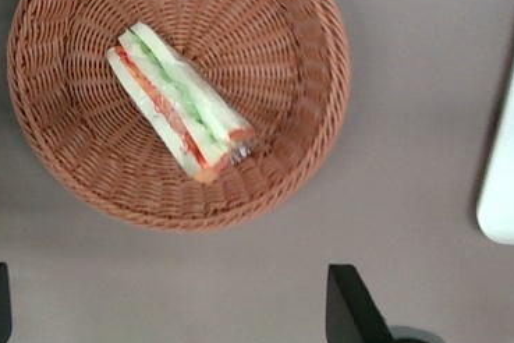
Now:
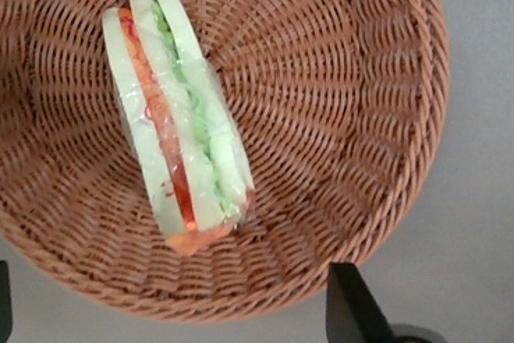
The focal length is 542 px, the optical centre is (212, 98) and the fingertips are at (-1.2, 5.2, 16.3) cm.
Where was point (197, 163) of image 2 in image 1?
[195, 128]
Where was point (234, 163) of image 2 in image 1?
[216, 120]
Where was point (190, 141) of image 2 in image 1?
[186, 117]
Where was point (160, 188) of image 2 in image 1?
[180, 151]
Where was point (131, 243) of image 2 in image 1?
[167, 188]
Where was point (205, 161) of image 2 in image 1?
[199, 125]
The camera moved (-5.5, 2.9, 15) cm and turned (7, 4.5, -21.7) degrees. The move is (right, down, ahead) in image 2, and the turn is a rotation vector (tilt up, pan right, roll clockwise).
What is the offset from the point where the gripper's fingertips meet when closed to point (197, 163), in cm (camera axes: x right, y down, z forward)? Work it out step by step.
Match in image 1: (195, 128)
Lens distortion: small
Without the rotation = (195, 128) rotated by (-7, -4.5, 21.7) degrees = (130, 177)
Disparity in x = 130 − 197 = -67 px
Pixels from centre = 130 − 212 = -82 px
Depth = (focal length × move right − pixels from centre × move ahead) / disparity = (542 × (-5.5) − (-82) × 15) / (-67) = (-2981 − (-1230)) / (-67) = -1751 / (-67) = 26.1 cm
Right of the camera = (x − centre x) × depth / focal length = (197 − 212) × 26.1 / 542 = -0.7 cm
Down from the camera = (y − centre y) × depth / focal length = (163 − 98) × 26.1 / 542 = 3.1 cm
Offset = (right, down, depth) − fingertips = (-0.7, 3.1, 26.1) − (-1.2, 5.2, 16.3) = (0.5, -2.1, 9.8) cm
Between the fingers? no
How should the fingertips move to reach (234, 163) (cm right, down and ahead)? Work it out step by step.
Match in image 1: (216, 120)
Lens distortion: small
Without the rotation = (216, 120) rotated by (-7, -4.5, 21.7) degrees = (153, 177)
Disparity in x = 153 − 234 = -81 px
Pixels from centre = 153 − 212 = -59 px
Depth = (focal length × move right − pixels from centre × move ahead) / disparity = (542 × (-5.5) − (-59) × 15) / (-81) = (-2981 − (-885)) / (-81) = -2096 / (-81) = 25.9 cm
Right of the camera = (x − centre x) × depth / focal length = (234 − 212) × 25.9 / 542 = 1.1 cm
Down from the camera = (y − centre y) × depth / focal length = (163 − 98) × 25.9 / 542 = 3.1 cm
Offset = (right, down, depth) − fingertips = (1.1, 3.1, 25.9) − (-1.2, 5.2, 16.3) = (2.3, -2.1, 9.6) cm
Between the fingers? no
